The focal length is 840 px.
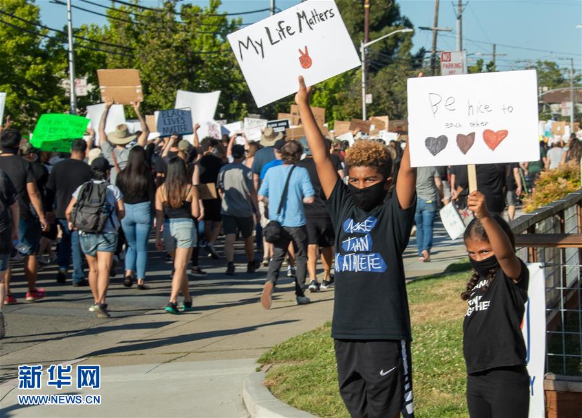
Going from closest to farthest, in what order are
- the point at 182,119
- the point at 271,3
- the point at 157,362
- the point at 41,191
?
the point at 157,362
the point at 41,191
the point at 182,119
the point at 271,3

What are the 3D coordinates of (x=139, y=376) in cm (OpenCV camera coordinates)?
(-128, 141, 708)

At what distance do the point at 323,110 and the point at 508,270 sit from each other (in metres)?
20.0

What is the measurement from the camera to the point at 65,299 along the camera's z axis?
10.7 m

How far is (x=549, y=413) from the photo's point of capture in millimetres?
5188

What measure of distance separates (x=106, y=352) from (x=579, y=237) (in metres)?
4.77

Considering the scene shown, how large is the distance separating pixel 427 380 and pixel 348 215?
219 cm

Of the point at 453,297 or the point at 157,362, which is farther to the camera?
the point at 453,297

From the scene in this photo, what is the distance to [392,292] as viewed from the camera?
4055 millimetres

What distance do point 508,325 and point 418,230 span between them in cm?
995

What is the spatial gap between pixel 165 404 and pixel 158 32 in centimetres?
3221

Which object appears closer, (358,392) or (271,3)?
(358,392)

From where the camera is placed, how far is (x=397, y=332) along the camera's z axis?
400 cm

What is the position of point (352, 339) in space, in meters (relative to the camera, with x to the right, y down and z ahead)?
(0.30, 0.63, 4.08)

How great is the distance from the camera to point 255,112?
169 ft

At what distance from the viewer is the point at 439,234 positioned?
62.5ft

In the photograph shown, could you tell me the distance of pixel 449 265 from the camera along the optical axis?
12.8 metres

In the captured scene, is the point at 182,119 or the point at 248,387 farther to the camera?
the point at 182,119

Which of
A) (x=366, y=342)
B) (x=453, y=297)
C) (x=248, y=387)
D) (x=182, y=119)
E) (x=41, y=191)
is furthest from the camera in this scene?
(x=182, y=119)

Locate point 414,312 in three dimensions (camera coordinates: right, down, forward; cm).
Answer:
(128, 107, 871)

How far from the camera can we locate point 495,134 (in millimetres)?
4273

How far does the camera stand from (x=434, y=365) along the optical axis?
6227 millimetres

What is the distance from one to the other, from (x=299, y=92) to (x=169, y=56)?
33.0 meters
